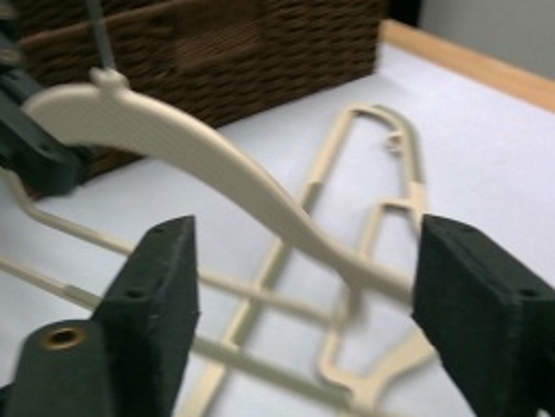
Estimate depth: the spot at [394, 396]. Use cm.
24.0
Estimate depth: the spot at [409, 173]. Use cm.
37.1
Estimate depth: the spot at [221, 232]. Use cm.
34.0
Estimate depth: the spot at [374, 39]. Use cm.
48.6
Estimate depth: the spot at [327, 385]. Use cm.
24.7
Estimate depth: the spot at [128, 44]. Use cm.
35.0
